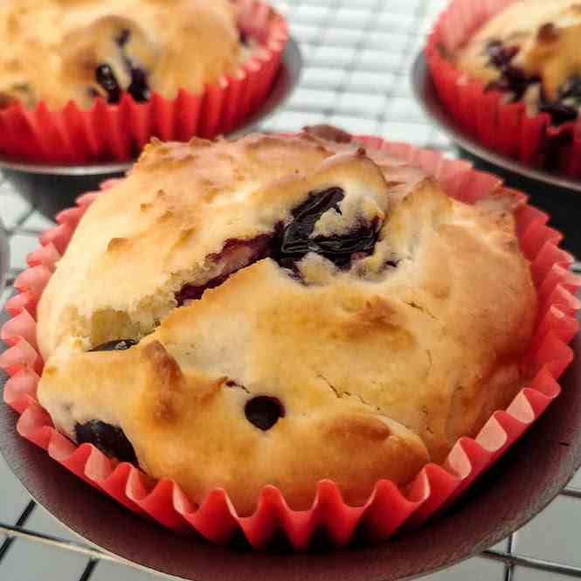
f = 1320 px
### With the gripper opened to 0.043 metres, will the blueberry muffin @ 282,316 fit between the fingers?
no

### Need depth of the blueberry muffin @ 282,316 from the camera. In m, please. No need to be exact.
about 0.18 metres

